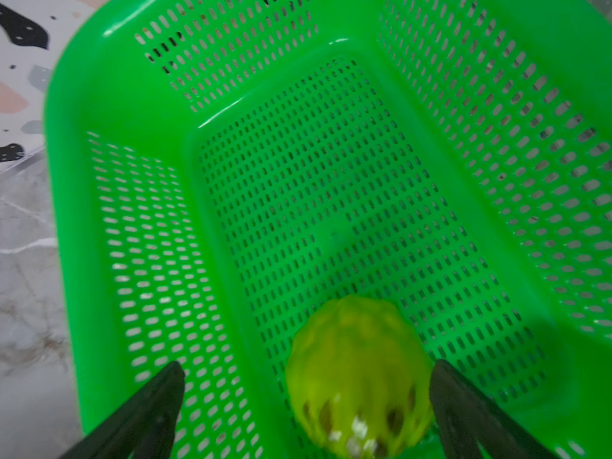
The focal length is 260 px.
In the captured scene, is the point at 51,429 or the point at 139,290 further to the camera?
the point at 51,429

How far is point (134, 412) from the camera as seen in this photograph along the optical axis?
70mm

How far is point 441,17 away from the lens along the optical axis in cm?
14.8

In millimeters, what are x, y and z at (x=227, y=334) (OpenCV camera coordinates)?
(-57, 71, 188)

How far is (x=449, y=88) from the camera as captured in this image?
0.163 meters

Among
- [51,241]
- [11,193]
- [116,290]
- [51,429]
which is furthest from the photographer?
[11,193]

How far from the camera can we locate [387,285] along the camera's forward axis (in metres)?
0.182

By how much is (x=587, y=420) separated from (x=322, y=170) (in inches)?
8.29

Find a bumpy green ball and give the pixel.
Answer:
(360, 377)

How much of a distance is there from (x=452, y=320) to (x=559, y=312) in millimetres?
58

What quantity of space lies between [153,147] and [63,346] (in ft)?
0.651

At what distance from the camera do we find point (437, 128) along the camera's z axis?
18.6cm

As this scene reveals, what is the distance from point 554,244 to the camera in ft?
0.467

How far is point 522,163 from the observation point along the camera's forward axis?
0.456ft

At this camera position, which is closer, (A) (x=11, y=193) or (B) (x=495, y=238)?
(B) (x=495, y=238)

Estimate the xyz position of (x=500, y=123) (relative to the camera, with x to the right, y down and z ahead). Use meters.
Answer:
(0.108, -0.055, 0.141)

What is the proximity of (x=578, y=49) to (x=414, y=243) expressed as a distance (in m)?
0.117

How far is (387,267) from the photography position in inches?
7.28

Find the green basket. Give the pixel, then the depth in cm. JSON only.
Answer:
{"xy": [73, 199], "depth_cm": 14.6}
